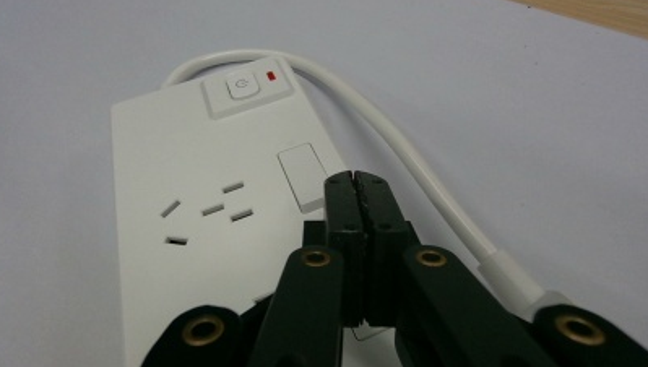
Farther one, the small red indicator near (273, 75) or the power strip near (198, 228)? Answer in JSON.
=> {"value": "small red indicator"}
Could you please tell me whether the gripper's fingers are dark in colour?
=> Yes, they are.
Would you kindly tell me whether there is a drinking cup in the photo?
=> No, there is no drinking cup in view.
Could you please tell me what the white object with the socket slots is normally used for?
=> Powering electrical devices.
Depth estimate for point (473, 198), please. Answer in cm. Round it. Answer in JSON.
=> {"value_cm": 15}
